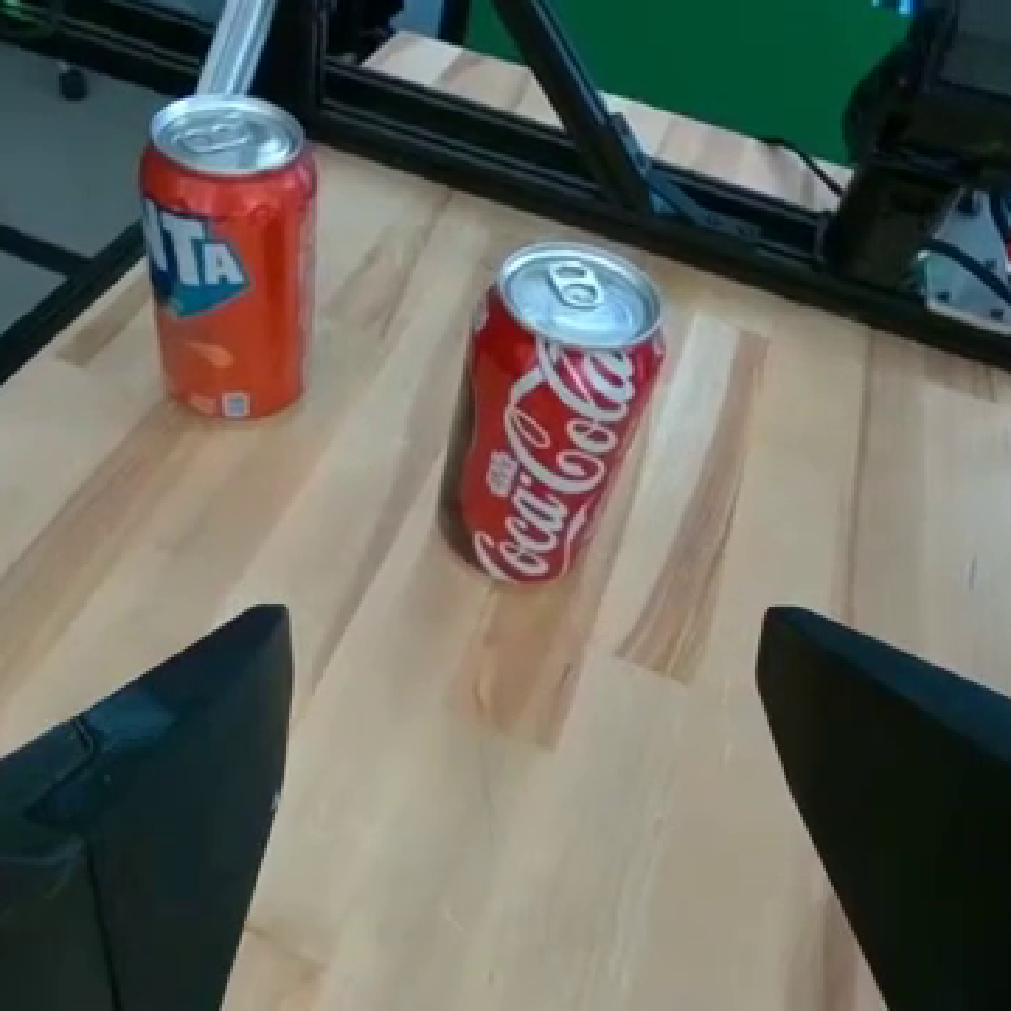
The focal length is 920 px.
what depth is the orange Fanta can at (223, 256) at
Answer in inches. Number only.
13.1
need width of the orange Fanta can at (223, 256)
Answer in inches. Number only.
2.4
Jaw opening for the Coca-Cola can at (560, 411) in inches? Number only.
2.3
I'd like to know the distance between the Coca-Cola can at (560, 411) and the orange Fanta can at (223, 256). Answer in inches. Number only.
5.5
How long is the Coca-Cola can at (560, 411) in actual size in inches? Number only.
5.1
